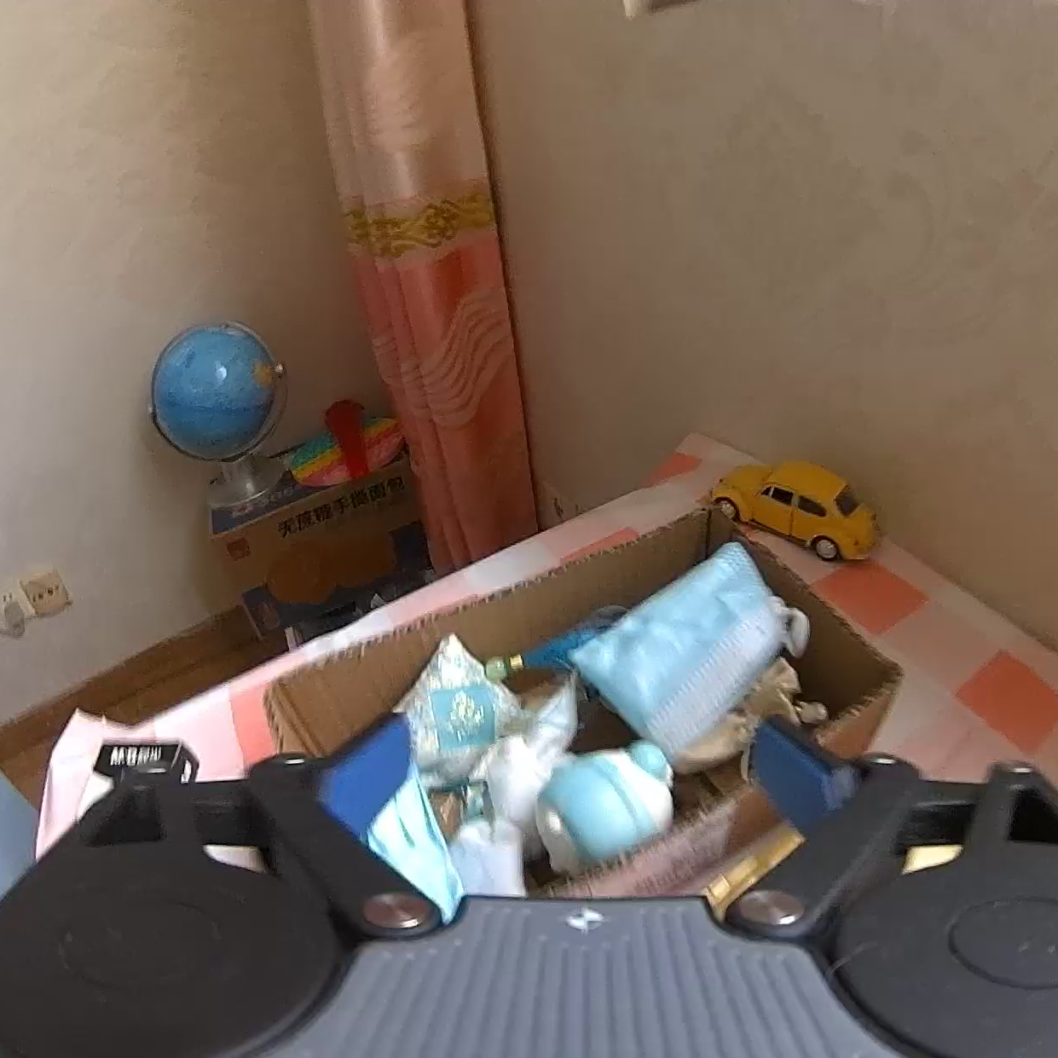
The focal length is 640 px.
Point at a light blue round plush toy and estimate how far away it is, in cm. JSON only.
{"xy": [604, 806], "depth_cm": 20.3}
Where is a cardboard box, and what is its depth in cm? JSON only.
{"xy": [856, 649], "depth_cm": 24.7}
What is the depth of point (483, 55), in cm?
54.5
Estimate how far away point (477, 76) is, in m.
0.573
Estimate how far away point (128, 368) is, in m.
0.813
